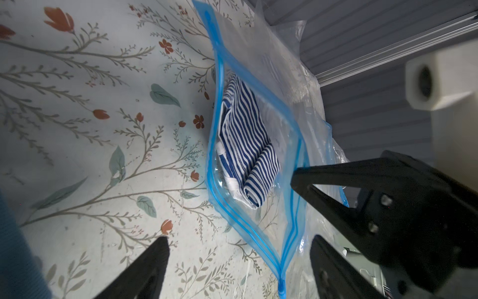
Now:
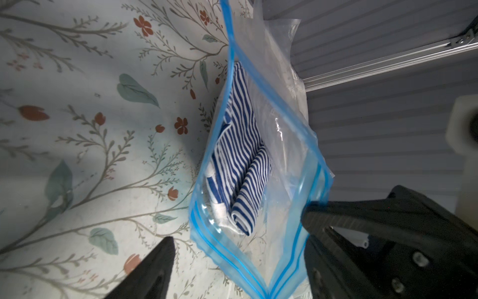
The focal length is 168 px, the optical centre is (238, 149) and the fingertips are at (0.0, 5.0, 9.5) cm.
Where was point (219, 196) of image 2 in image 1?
[231, 172]
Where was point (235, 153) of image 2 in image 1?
[245, 140]
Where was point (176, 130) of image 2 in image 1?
[195, 125]
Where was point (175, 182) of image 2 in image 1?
[196, 166]
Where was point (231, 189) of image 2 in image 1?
[243, 169]
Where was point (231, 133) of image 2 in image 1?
[240, 123]
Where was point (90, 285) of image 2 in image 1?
[139, 237]
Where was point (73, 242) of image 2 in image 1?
[127, 203]
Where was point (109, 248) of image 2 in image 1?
[150, 212]
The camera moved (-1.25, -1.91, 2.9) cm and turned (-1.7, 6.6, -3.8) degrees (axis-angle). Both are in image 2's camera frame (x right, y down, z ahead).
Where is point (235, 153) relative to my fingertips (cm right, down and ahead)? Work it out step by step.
Same point in image 1: (245, 140)
Lens distortion: small
With the camera's turn undone = (245, 140) rotated by (1.7, -6.6, 3.8) degrees = (226, 135)
Shift in y = 135 − 153 = -18 px
Pixels from centre = 135 − 149 = -14 px
Depth = (focal length × move down − pixels from centre × move ahead) / shift = (168 × (-1.91) − (-14) × 2.9) / (-18) = (-320.88 − (-40.6)) / (-18) = -280.28 / (-18) = 15.6 cm
Right of the camera = (x − centre x) × depth / focal length = (235 − 238) × 15.6 / 168 = -0.3 cm
Down from the camera = (y − centre y) × depth / focal length = (153 − 149) × 15.6 / 168 = 0.4 cm
Offset = (right, down, depth) − fingertips = (-0.3, 0.4, 15.6) − (0.0, 5.0, 9.5) = (-0.3, -4.6, 6.1) cm
Would closing now pinch that exact spot? no
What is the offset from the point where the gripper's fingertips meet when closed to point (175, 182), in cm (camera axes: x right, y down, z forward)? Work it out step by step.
Same point in image 1: (196, 166)
Lens distortion: small
With the camera's turn undone = (196, 166) rotated by (1.7, -6.6, 3.8) degrees = (174, 158)
Shift in y = 158 − 182 = -24 px
Pixels from centre = 158 − 149 = 9 px
Depth = (focal length × move down − pixels from centre × move ahead) / shift = (168 × (-1.91) − 9 × 2.9) / (-24) = (-320.88 − 26.1) / (-24) = -346.98 / (-24) = 14.5 cm
Right of the camera ≈ -5.5 cm
Down from the camera ≈ 2.7 cm
Offset = (right, down, depth) − fingertips = (-5.5, 2.7, 14.5) − (0.0, 5.0, 9.5) = (-5.5, -2.3, 5.0) cm
Would closing now pinch that exact spot? no
